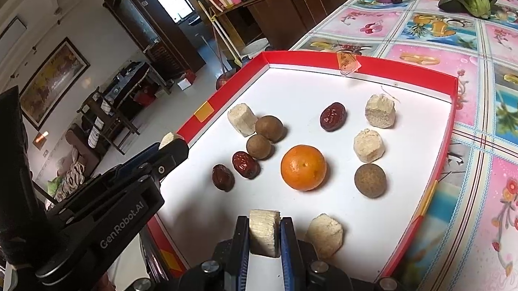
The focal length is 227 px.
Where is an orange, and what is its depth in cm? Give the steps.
Location: (302, 167)
Opposite edges: (287, 151), (320, 184)
Span in pixels = √((320 − 287)² + (184 − 151)²) = 47 px
True span ≈ 3.3 cm
Distance from the camera = focal length × true span / span in pixels = 227 × 3.3 / 47 = 15.9 cm
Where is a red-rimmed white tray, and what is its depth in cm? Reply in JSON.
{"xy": [447, 81], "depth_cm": 13.8}
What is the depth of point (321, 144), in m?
0.186
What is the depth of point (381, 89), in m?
0.195
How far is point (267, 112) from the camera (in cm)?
24.8
